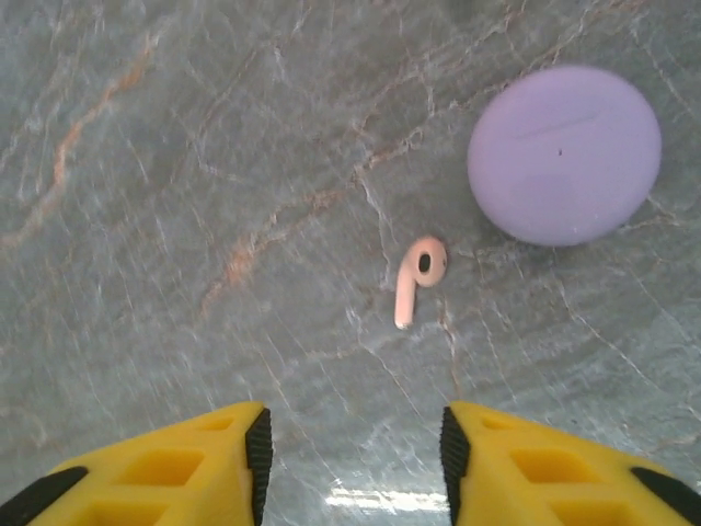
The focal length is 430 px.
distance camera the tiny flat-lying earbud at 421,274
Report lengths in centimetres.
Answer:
approximately 13.5 cm
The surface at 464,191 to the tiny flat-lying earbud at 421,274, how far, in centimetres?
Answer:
approximately 3.2 cm
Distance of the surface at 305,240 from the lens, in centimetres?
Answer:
approximately 16.3 cm
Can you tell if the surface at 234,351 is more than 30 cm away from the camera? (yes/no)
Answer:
no
